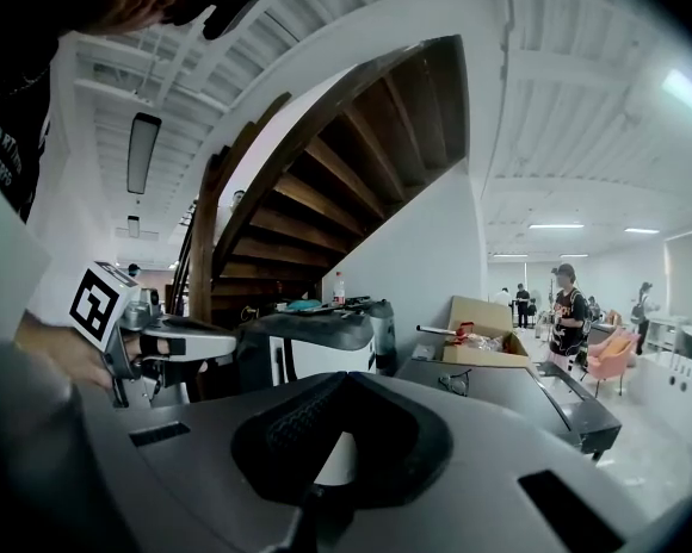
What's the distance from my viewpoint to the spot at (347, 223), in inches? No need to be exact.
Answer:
I'd say 64 in.
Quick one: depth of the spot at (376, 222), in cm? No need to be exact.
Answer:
It's 189 cm away.
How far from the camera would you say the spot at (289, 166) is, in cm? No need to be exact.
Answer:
The spot at (289, 166) sits about 85 cm away.
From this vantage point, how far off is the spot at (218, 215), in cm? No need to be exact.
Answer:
Roughly 138 cm.
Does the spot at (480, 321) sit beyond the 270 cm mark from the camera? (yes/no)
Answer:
No
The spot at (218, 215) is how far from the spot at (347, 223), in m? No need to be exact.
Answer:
About 1.18 m apart.
